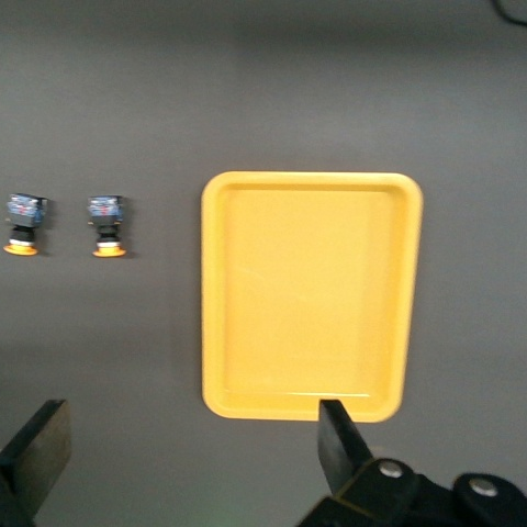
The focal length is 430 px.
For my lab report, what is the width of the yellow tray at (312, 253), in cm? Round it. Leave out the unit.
27
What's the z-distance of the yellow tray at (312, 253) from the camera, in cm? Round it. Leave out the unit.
56
